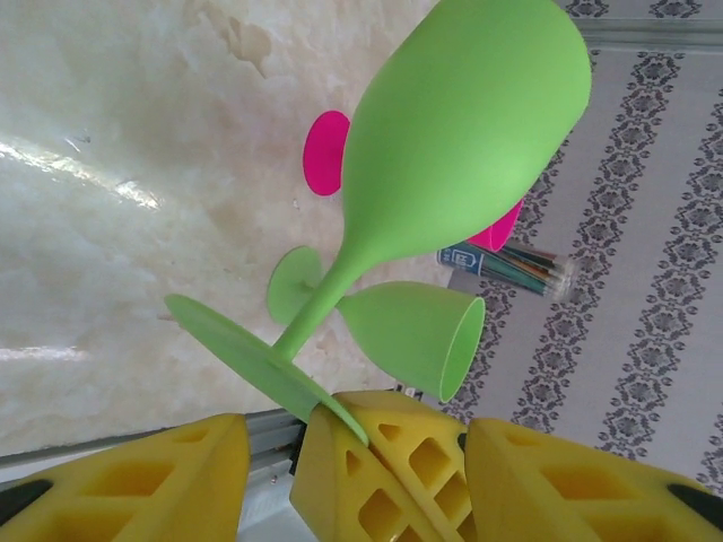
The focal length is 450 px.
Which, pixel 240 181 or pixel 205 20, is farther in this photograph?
pixel 240 181

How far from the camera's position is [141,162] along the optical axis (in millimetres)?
255

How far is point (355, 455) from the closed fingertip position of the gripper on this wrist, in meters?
0.031

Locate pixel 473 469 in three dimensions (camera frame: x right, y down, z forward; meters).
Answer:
(0.024, 0.039, 0.088)

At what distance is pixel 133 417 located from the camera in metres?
0.303

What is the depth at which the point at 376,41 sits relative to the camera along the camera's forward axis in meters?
0.410

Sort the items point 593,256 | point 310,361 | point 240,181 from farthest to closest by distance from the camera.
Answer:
point 593,256 > point 310,361 > point 240,181

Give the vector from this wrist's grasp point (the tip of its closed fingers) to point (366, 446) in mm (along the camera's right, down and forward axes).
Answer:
(3, 13, 28)

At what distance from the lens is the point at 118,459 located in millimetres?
71

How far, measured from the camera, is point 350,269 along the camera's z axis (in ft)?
0.492

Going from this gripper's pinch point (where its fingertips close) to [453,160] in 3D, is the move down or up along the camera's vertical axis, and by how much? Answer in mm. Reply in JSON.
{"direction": "up", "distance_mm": 71}

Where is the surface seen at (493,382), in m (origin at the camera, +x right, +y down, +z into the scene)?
(0.255, 0.197, 0.812)

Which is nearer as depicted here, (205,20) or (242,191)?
(205,20)

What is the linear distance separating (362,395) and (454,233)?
0.063m

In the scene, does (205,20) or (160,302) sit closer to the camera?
(205,20)

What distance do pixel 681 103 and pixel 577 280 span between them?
13.52 inches

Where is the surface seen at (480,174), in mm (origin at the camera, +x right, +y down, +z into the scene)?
(41, -33, 144)

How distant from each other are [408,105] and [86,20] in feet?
0.563

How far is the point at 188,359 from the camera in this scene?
330 mm

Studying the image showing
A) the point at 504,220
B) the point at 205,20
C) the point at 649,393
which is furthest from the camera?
the point at 649,393

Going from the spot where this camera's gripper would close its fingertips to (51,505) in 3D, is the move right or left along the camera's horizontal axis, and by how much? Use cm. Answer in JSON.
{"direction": "left", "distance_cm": 4.1}

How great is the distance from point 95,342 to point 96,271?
0.045 meters

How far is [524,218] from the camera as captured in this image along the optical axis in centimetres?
83.4

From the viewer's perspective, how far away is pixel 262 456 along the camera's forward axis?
0.455 m

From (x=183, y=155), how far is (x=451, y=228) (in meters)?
0.196

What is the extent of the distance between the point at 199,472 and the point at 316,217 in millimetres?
356

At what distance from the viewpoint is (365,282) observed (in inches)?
21.02
